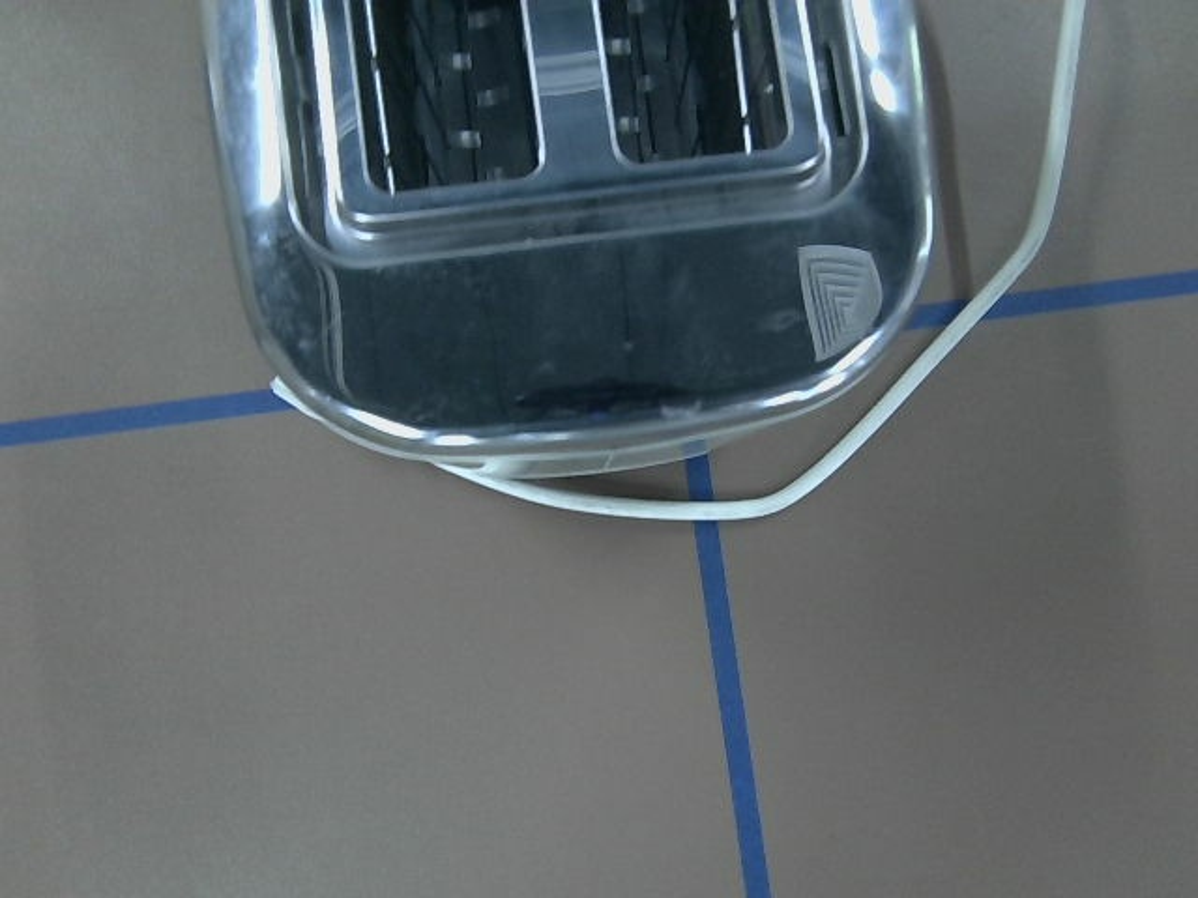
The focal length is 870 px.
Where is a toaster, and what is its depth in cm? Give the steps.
Position in the image: (551, 238)
Endpoints: (234, 238), (929, 238)
Apparent size = 929 - 234 = 695 px
Real size ≈ 14.7 cm
Depth = focal length · real size / apparent size = 870 · 14.7 / 695 = 18.4 cm
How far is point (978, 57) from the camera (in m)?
0.375
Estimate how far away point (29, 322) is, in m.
0.368
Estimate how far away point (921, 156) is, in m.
0.186
